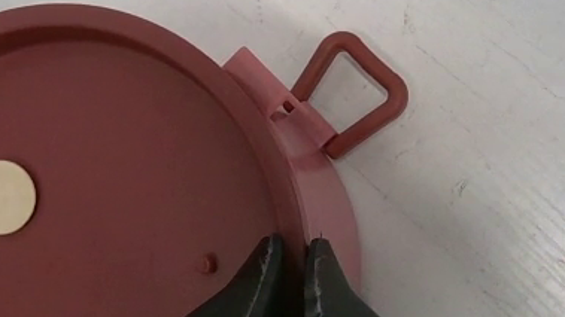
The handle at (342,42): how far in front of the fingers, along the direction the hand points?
10.0 centimetres.
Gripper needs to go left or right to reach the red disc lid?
Left.
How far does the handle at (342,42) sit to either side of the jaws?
Right: 1.4 centimetres.
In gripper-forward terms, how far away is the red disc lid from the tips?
1.9 centimetres.
